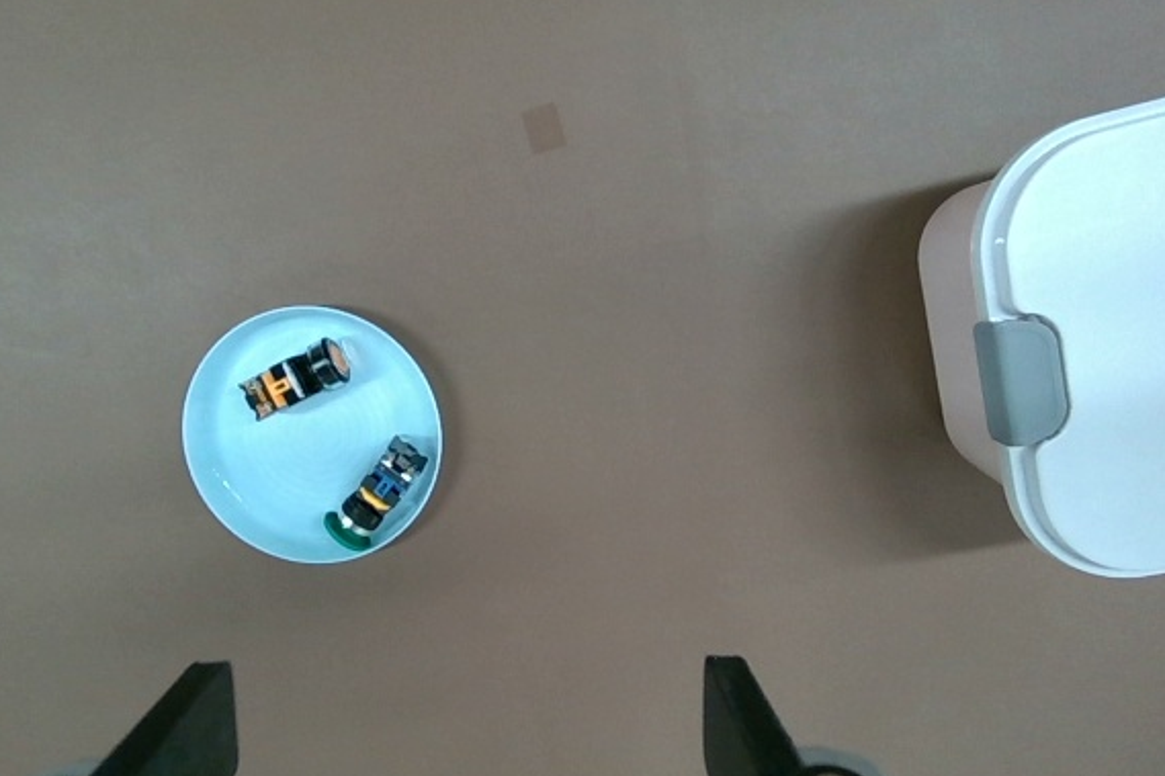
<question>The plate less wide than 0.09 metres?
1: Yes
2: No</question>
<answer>2</answer>
